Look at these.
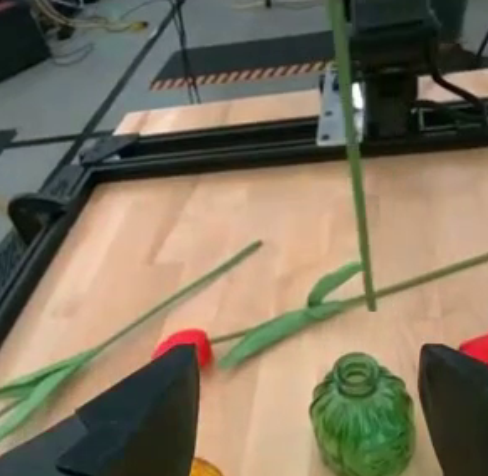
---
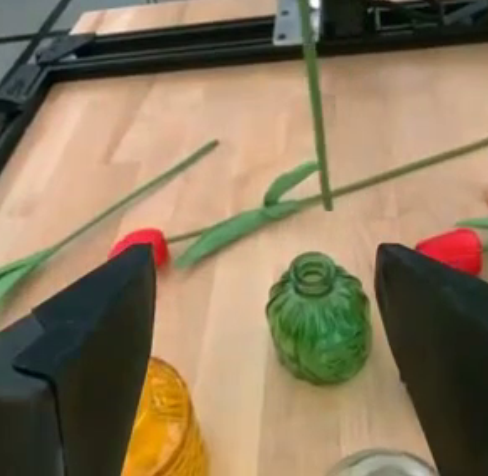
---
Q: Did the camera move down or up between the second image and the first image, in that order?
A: up
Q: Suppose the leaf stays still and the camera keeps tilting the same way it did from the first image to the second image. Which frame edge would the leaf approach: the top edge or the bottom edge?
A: the top edge
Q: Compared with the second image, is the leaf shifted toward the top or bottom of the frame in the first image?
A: bottom
